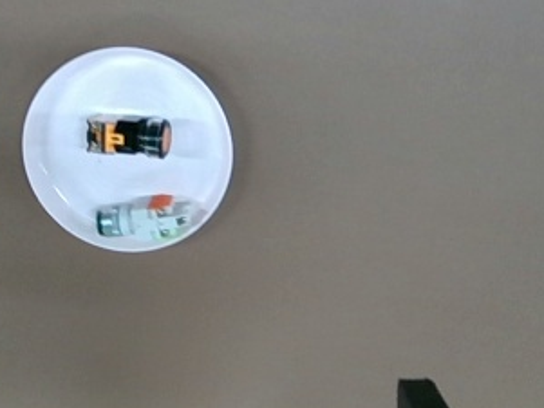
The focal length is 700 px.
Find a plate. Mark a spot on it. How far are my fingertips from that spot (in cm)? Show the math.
Where the fingertips would meet: pixel (191, 394), depth ≈ 16.4 cm
Plate: pixel (201, 136), depth ≈ 61.7 cm
Forward = object depth − fingertip depth = 61.7 − 16.4 = 45.3 cm
Right of the fingertips ≈ -2.1 cm
Down from the fingertips ≈ -6.3 cm
Total distance = √(forward² + right² + down²) = √(45.3² + (-2.1)² + (-6.3)²) = 45.8 cm
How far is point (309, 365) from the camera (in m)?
0.672
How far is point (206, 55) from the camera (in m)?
0.608
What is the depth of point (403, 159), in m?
0.622
